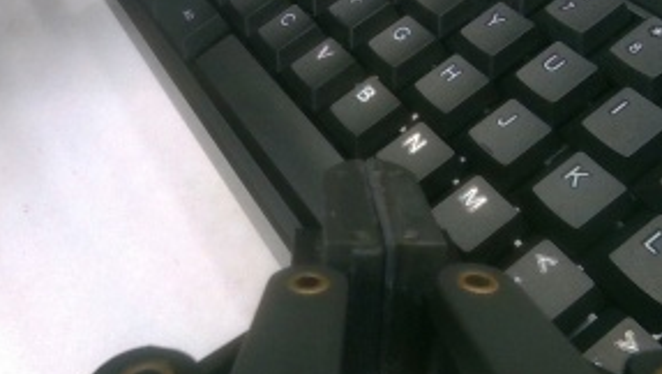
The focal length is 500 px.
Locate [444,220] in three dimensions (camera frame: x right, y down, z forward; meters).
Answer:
(0.023, 0.007, 0.105)

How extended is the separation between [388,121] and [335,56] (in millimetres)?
26

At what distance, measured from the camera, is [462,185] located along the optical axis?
0.354 feet

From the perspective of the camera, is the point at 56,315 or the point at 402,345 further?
the point at 56,315

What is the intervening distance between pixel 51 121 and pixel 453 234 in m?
0.143

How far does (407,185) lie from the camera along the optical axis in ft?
0.310

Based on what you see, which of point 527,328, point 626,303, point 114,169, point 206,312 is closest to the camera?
point 527,328

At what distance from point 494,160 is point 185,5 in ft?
0.357

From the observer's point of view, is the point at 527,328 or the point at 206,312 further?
the point at 206,312

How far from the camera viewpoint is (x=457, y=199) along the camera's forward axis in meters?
0.107

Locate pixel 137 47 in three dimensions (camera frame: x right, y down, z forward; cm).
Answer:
(-7.1, -5.1, 17.9)

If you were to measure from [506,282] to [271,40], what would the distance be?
3.90 inches

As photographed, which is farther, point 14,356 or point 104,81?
point 104,81

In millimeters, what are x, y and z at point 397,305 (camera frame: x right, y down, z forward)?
(10, 17, 74)

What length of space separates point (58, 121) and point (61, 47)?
0.037 m

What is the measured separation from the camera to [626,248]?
3.75 inches

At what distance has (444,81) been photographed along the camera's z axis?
12.1 cm

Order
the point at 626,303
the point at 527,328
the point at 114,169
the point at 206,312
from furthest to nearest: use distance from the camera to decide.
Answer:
the point at 114,169, the point at 206,312, the point at 626,303, the point at 527,328

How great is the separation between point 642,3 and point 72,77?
180mm

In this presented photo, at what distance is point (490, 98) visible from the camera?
118mm

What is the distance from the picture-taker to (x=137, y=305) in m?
0.133

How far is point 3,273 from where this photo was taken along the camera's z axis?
146mm

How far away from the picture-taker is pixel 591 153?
0.356 feet
